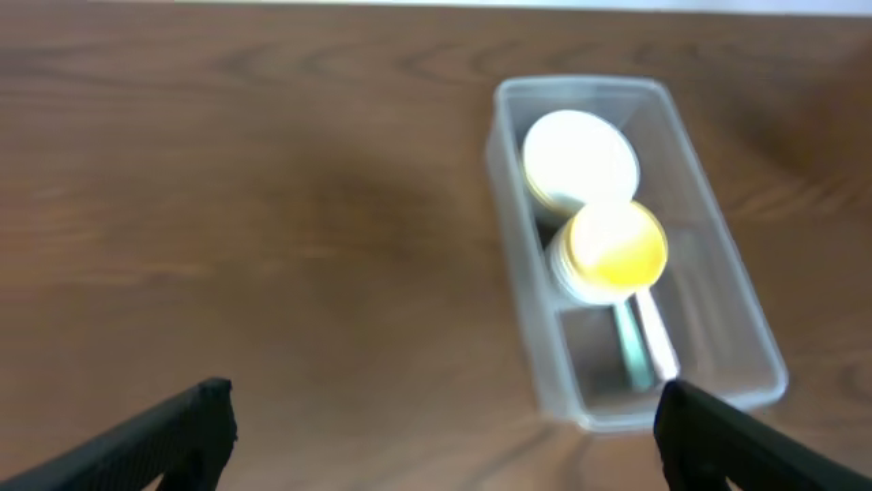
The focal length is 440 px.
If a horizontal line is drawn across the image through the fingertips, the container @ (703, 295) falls above it.
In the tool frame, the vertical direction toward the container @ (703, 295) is down.
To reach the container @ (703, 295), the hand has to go right.
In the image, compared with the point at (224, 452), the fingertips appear higher.
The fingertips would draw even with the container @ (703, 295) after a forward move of 287 mm.
